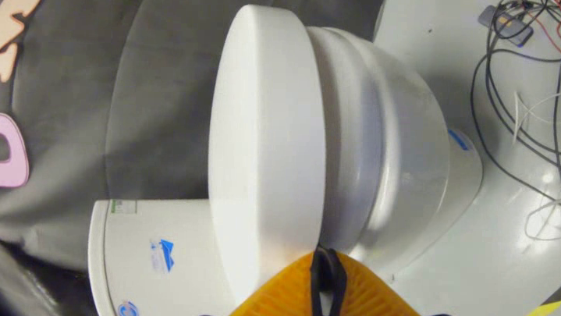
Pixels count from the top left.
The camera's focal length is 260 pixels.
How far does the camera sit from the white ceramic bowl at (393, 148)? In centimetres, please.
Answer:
The distance from the camera to the white ceramic bowl at (393, 148) is 14cm.
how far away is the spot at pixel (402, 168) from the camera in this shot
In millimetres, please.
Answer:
Seen from the camera, the spot at pixel (402, 168) lies at a depth of 137mm.
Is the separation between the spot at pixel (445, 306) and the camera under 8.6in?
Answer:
Nope
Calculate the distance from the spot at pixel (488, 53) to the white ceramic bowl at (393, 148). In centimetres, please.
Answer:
The 3D distance between the spot at pixel (488, 53) and the white ceramic bowl at (393, 148) comes to 43cm.
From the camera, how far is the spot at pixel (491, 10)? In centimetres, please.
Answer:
In camera coordinates, the spot at pixel (491, 10) has a depth of 29cm.
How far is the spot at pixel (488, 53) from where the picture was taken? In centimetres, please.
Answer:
The spot at pixel (488, 53) has a depth from the camera of 33cm.
